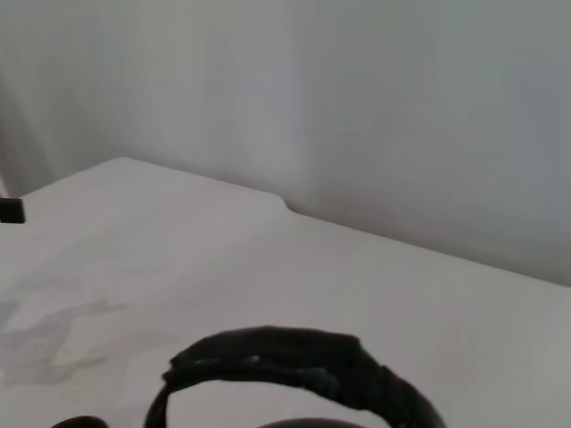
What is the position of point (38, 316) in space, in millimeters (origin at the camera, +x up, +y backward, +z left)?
(-89, -479, 222)

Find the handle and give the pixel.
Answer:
(294, 361)

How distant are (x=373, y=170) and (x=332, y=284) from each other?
142 mm

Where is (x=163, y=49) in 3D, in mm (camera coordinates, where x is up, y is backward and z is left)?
(211, -692, 163)

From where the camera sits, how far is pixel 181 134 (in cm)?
75.4

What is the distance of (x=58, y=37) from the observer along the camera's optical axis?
891 millimetres

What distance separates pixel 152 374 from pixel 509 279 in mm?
277

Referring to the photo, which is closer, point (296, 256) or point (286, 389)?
point (286, 389)

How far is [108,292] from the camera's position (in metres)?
0.496

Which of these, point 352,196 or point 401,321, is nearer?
point 401,321

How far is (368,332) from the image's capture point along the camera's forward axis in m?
0.390

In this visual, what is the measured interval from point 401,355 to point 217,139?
0.422 m

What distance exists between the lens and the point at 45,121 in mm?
1100

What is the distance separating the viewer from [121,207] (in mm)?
683

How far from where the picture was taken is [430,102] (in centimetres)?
45.9

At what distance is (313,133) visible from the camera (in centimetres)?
56.9

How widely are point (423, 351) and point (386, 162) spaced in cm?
21.1

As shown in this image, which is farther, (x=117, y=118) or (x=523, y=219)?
(x=117, y=118)
